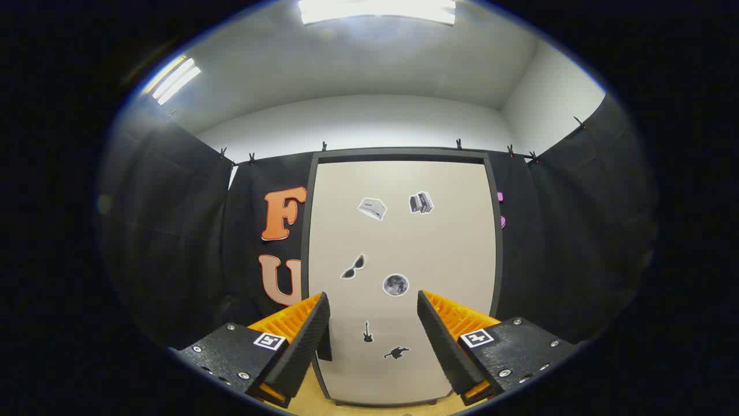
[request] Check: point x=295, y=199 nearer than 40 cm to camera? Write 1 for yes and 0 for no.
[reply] 0
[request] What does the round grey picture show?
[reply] The moon
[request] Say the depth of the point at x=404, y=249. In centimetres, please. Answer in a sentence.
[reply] From the lens, the point at x=404, y=249 is about 29.9 cm away.
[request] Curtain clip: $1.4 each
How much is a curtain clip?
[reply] $1.4 each
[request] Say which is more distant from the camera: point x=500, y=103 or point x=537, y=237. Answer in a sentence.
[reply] Ranking point x=500, y=103 and point x=537, y=237 by depth, the farther comes out as point x=500, y=103.
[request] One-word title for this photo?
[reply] Cutouts
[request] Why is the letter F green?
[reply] The letter F is orange, not green.
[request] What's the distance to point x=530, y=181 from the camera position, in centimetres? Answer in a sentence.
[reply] Point x=530, y=181 lies at roughly 77.8 cm from the camera.
